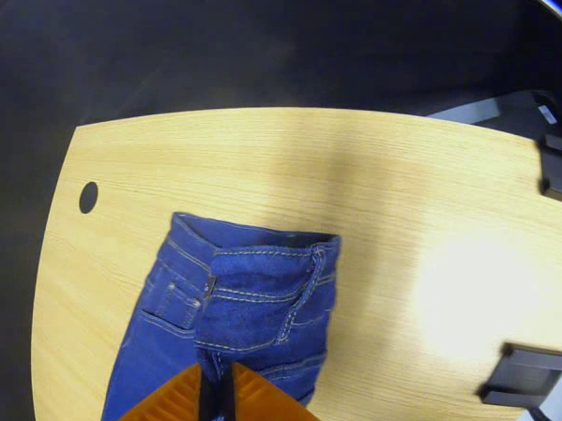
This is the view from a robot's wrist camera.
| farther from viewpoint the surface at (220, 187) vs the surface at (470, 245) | the surface at (220, 187) |
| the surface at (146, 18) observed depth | 39.0 centimeters |
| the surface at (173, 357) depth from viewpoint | 24.4 centimeters |
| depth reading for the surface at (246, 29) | 51.5 centimeters |
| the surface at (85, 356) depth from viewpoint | 30.7 centimeters |
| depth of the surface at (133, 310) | 27.9 centimeters |
